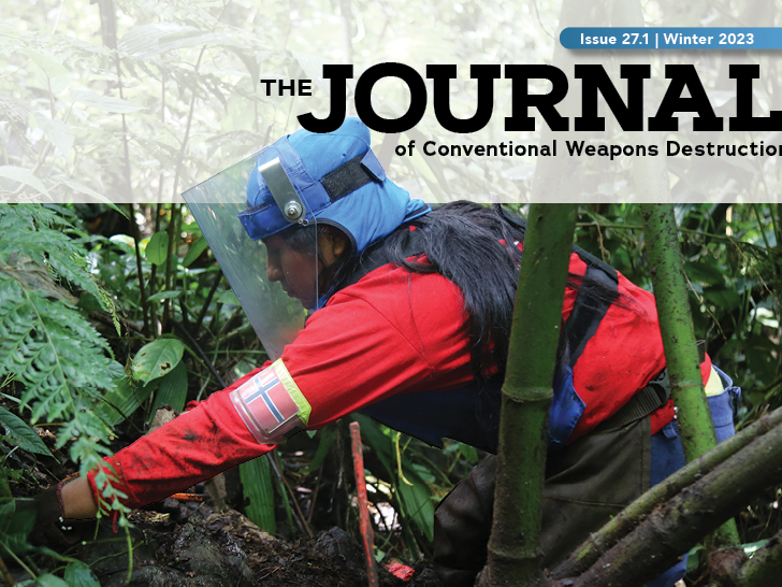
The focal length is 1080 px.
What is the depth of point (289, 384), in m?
1.501
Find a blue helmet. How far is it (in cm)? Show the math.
Position in the image: (327, 188)
Edge pixels: (249, 180), (428, 205)
Size in pixels = sqrt((428 - 249)^2 + (205 - 180)^2) = 181 px
True size: about 28.7 cm
Depth = focal length * true size / size in pixels = 1080 * 28.7 / 181 = 171.2 cm
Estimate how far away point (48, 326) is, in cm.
121.6
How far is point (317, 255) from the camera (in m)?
1.755
